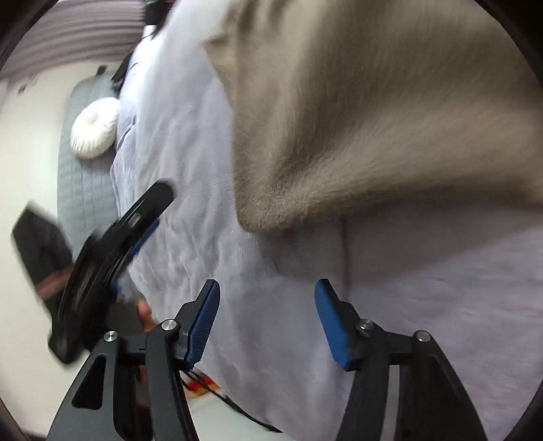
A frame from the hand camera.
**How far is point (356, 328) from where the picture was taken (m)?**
0.072

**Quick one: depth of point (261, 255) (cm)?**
15.7

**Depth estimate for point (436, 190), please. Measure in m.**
0.064

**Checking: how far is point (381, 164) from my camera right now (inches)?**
3.1

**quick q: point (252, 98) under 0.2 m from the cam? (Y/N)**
Y

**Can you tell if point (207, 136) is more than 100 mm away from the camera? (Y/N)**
Y

